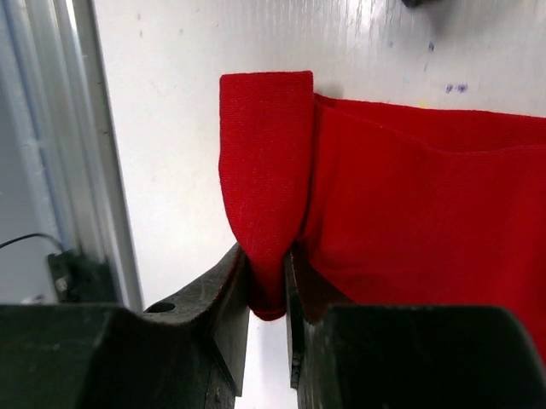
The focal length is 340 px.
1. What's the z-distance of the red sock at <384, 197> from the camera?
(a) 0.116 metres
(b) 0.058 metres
a
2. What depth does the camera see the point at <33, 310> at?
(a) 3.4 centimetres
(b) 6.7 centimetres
a
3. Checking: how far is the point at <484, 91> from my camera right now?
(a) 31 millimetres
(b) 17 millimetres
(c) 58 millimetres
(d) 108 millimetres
d
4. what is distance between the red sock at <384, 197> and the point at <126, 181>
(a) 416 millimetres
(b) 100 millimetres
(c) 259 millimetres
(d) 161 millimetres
d
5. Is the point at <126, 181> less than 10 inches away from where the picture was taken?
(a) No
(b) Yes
b
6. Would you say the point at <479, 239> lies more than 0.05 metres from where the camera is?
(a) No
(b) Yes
b
